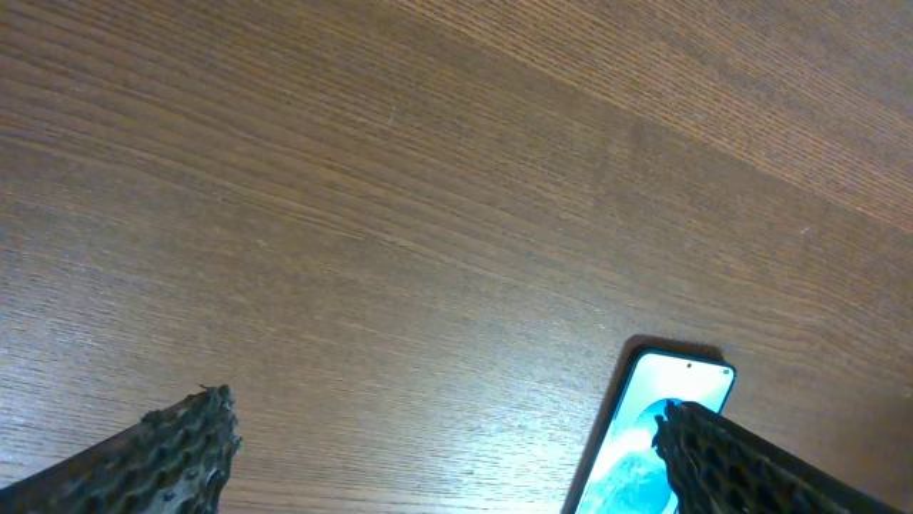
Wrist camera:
Along where the gripper points, the separation between its tips and the phone near (x=625, y=484) is 134 millimeters.
To line the gripper up with the phone near (x=625, y=484), it needs to move 110 millimeters right.
